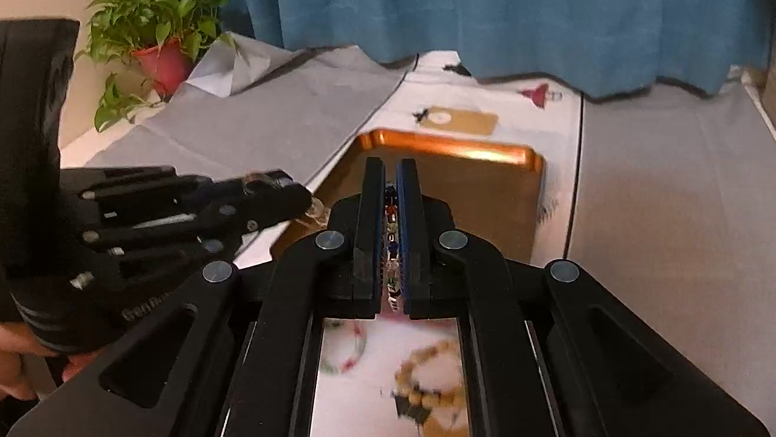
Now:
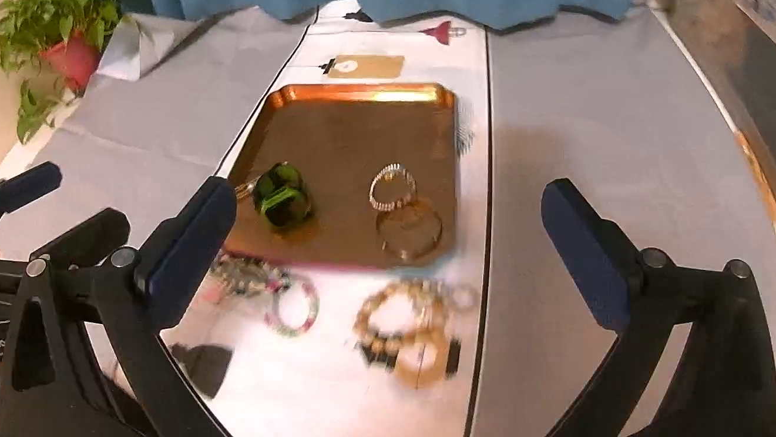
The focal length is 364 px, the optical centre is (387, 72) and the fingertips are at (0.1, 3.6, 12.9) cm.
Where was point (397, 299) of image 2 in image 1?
[446, 357]
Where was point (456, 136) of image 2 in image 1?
[539, 202]
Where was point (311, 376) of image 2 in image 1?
[338, 414]
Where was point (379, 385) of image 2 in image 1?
[403, 436]
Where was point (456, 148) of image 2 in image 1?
[537, 214]
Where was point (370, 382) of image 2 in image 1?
[395, 431]
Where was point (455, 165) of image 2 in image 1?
[534, 232]
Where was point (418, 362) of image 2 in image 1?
[450, 422]
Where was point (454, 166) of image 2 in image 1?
[534, 233]
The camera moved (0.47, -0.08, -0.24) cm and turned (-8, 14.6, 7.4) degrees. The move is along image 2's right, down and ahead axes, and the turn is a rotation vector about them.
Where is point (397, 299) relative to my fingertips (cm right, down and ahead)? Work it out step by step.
Match in image 1: (446, 357)
Lens distortion: too large to triangulate
Estimated depth ≈ 26.3 cm
Right of the camera ≈ 0.9 cm
Down from the camera ≈ 19.0 cm
Offset = (right, down, depth) - fingertips = (0.9, 19.0, 26.3) - (0.1, 3.6, 12.9) = (0.8, 15.4, 13.4) cm
Between the fingers? no
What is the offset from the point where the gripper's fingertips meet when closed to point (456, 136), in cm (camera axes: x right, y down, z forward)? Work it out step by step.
Match in image 1: (539, 202)
Lens distortion: too large to triangulate
Estimated depth ≈ 38.7 cm
Right of the camera ≈ 7.5 cm
Down from the camera ≈ 6.9 cm
Offset = (right, down, depth) - fingertips = (7.5, 6.9, 38.7) - (0.1, 3.6, 12.9) = (7.4, 3.3, 25.8) cm
Between the fingers? no
